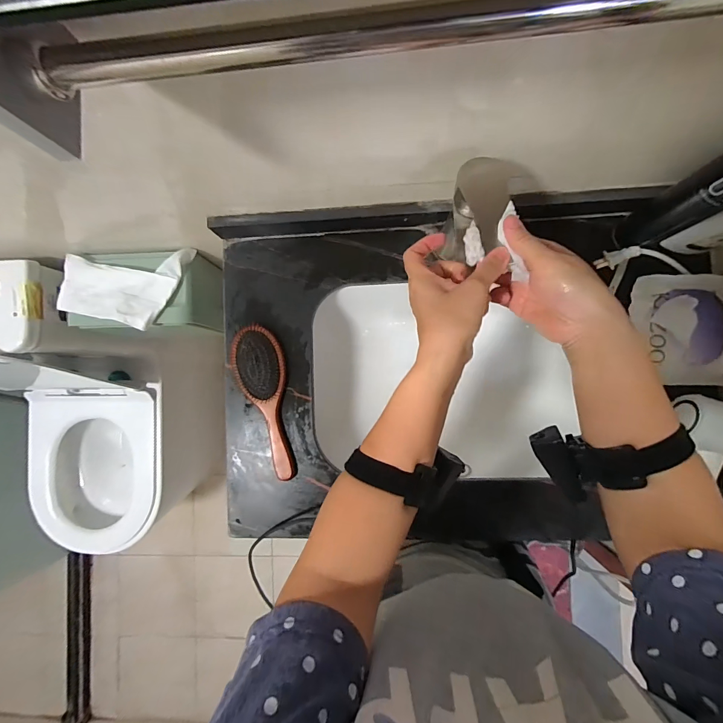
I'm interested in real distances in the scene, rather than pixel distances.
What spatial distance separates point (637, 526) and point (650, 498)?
33 millimetres

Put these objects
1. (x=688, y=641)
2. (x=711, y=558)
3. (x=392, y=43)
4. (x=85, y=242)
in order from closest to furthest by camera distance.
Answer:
(x=688, y=641) → (x=711, y=558) → (x=392, y=43) → (x=85, y=242)

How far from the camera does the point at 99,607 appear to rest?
1410 mm

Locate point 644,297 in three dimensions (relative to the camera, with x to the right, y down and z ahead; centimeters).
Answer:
(37.5, -8.4, 47.9)

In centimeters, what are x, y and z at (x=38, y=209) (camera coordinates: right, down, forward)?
(-61.9, -29.2, 69.3)

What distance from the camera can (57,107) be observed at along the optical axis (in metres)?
0.21

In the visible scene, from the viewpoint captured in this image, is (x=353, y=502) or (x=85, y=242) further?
(x=85, y=242)

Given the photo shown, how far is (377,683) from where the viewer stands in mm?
255

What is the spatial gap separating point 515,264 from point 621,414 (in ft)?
0.51

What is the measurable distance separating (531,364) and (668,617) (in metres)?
0.41

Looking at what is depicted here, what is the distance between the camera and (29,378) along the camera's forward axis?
1073 millimetres

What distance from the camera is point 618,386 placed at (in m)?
0.30

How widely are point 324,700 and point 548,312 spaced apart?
0.33m

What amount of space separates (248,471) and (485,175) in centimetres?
49.3

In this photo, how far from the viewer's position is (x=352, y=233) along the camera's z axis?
546 mm

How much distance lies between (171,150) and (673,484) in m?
0.77

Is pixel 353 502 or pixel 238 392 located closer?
pixel 353 502

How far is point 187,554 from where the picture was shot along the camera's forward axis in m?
1.39

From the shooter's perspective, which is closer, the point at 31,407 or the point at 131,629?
the point at 31,407

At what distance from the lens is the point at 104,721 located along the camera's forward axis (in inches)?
54.57

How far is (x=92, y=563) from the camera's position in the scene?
1.40 meters

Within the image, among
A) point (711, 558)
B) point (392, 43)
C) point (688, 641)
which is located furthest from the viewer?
point (392, 43)

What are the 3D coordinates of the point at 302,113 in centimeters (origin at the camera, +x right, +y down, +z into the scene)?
(-6.6, -27.9, 40.6)
